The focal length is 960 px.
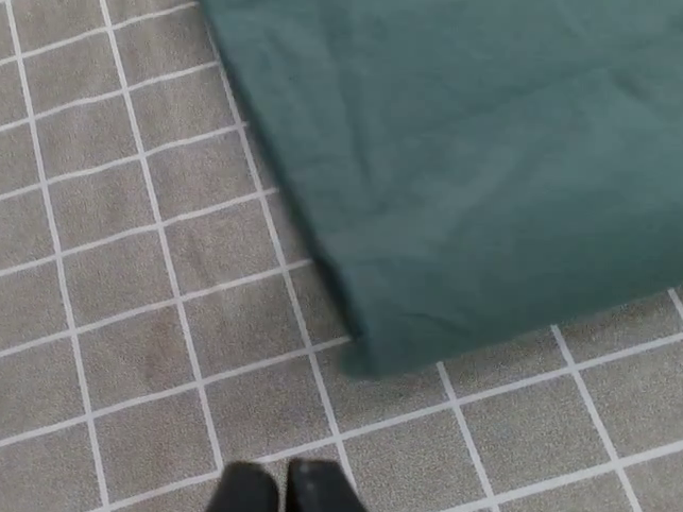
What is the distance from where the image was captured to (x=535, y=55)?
0.445 m

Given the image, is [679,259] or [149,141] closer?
[679,259]

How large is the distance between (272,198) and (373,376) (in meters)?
0.096

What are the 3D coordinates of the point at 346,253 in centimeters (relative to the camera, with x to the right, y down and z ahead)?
(0.2, -0.1, 41.2)

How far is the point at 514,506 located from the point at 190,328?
5.83 inches

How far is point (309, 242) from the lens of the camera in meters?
0.416

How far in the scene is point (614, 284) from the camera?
39.4cm

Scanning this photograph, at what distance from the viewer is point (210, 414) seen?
1.259ft

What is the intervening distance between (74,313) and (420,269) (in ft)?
0.492

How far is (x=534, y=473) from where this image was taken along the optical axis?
366 mm

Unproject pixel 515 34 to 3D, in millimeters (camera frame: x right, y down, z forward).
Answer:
(79, -101, 451)

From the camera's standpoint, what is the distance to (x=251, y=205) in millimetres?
427

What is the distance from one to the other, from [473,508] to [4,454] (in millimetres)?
189

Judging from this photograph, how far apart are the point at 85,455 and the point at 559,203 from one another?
0.728 ft

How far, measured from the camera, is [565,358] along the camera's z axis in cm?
38.6

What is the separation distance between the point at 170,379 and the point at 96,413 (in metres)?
0.034

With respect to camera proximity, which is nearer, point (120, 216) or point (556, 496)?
point (556, 496)

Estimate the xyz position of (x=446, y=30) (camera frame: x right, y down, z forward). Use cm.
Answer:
(4.8, -10.4, 45.4)

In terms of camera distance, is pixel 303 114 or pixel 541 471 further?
pixel 303 114

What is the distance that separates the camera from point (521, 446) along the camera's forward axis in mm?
370

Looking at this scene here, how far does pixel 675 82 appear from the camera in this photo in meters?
0.430
